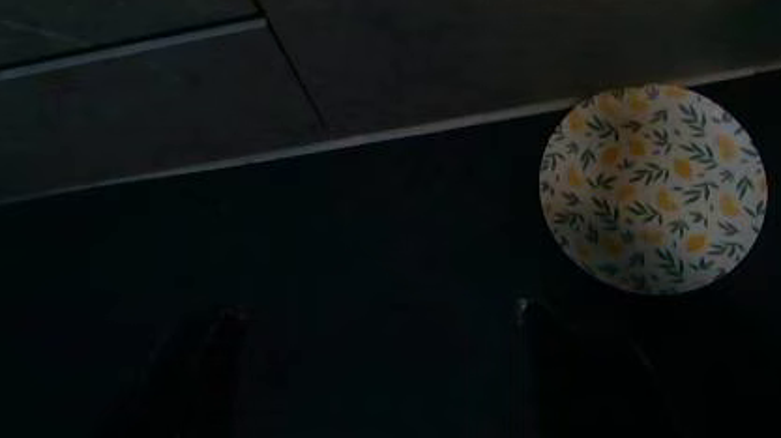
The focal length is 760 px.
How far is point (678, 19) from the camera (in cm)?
48.2
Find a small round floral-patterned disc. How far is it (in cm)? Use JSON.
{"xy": [652, 180], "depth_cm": 67.2}
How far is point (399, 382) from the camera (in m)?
0.681
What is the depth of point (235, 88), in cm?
49.1
